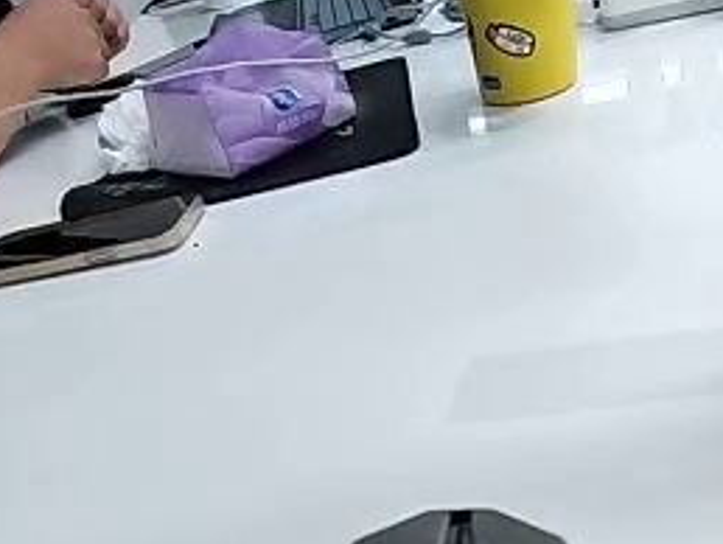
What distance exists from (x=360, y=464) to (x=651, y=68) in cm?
42.2

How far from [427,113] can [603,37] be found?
0.168 m

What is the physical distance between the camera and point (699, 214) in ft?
1.239

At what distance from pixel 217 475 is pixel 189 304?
160 mm

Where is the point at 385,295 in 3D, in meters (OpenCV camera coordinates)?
(0.011, 0.011, 0.391)

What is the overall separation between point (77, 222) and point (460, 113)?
263mm

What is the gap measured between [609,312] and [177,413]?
6.85 inches

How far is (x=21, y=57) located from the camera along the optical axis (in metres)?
0.863

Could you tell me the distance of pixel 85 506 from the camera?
300 millimetres

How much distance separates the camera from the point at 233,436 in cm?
31.6

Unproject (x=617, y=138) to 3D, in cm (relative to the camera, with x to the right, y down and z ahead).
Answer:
(14.4, -7.3, 49.4)

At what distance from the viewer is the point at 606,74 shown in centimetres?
61.1

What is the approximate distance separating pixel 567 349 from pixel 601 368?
0.020 metres

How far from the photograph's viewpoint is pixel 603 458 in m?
0.244

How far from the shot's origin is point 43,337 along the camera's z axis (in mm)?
455

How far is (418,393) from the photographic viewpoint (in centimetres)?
30.7

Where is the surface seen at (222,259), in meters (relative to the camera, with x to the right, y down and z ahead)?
(-0.075, -0.005, 0.490)

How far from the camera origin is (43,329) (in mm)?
467
